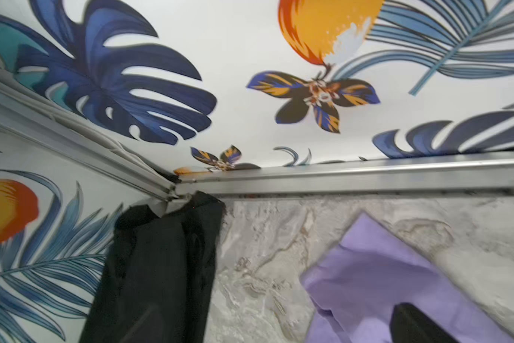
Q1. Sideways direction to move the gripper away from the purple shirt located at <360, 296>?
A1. Left.

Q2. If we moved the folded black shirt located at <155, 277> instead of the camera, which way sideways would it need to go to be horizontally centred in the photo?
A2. Right.

